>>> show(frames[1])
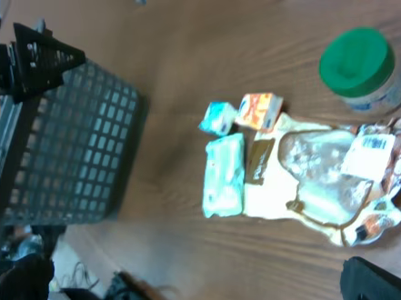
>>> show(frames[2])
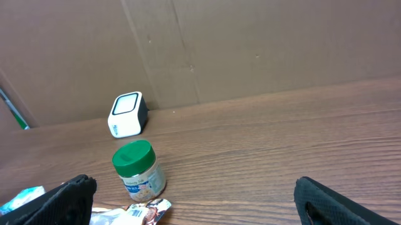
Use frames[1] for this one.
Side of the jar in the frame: right.
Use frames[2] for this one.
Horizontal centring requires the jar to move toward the right.
